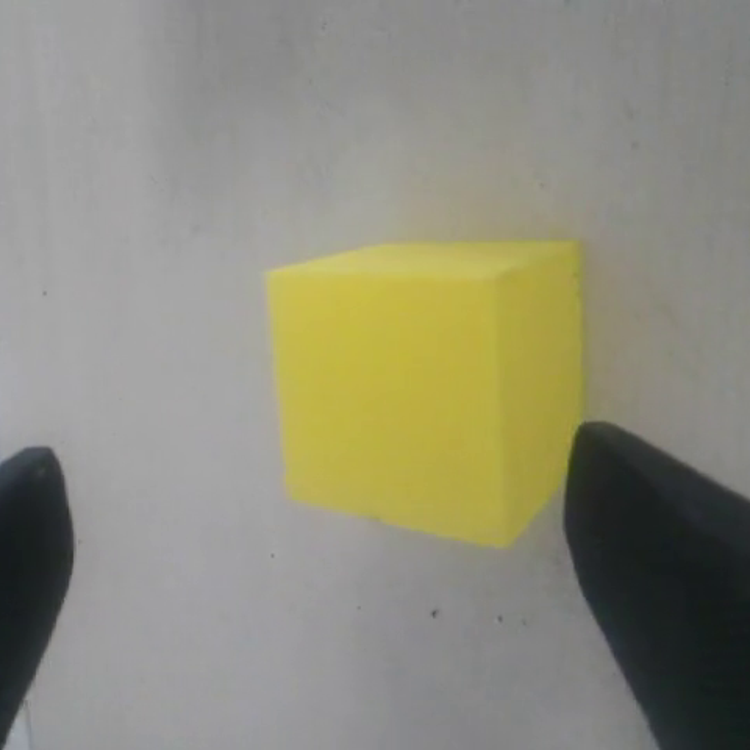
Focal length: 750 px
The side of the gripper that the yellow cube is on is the right.
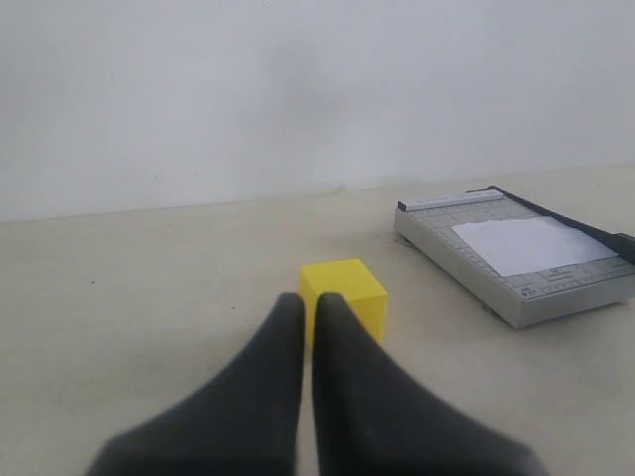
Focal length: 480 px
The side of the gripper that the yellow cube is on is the right.
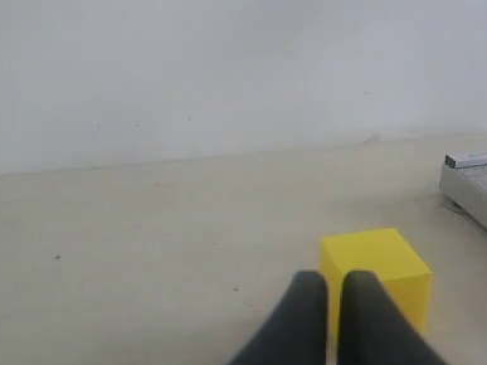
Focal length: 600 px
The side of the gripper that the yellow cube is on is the right.
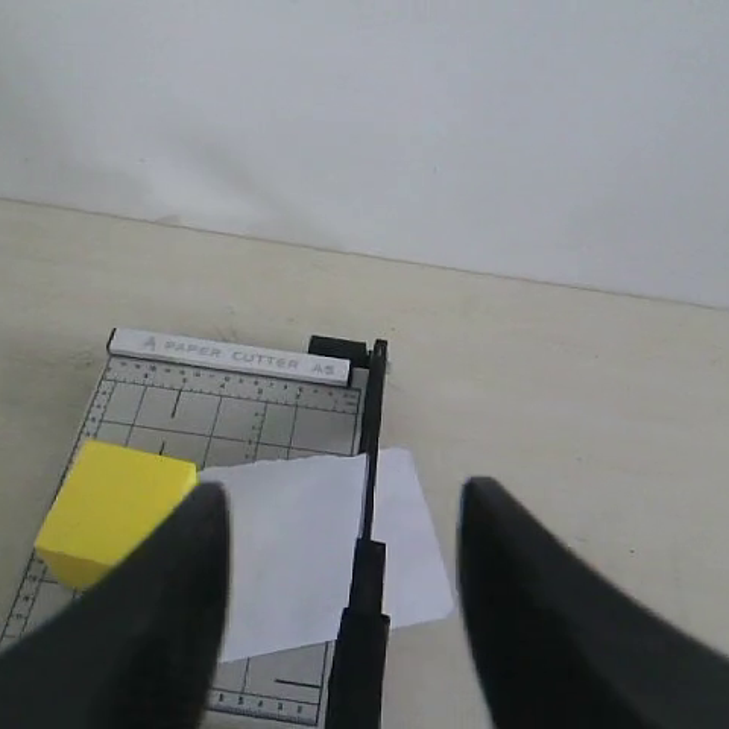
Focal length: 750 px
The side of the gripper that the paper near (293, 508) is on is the left.
